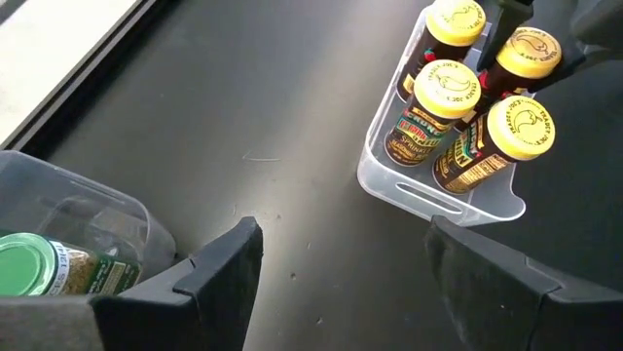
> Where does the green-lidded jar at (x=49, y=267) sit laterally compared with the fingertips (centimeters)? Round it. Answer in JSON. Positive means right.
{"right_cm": -16}
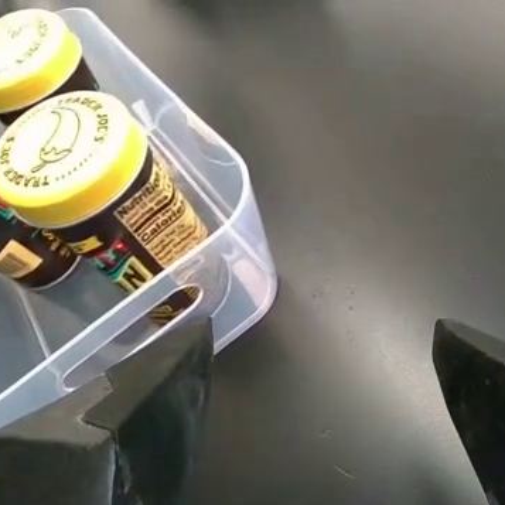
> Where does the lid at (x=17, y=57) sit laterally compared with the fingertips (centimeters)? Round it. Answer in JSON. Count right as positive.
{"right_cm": -12}
